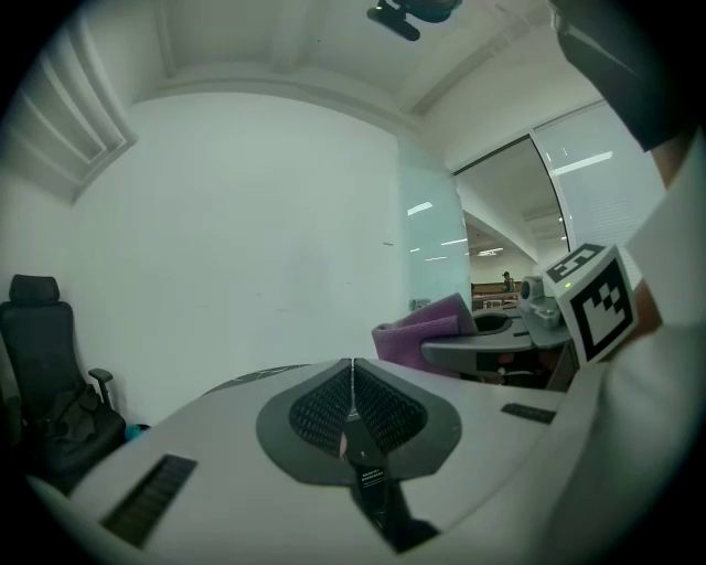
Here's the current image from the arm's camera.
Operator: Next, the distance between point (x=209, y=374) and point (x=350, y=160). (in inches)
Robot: Around 59.4 in
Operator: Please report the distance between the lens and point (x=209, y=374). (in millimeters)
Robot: Around 609 mm
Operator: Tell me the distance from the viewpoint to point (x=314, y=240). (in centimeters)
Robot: Around 87.7 cm
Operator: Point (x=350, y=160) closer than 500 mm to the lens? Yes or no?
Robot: No
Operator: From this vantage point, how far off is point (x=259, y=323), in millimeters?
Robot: Around 742 mm
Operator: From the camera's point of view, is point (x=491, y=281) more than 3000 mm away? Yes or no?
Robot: Yes
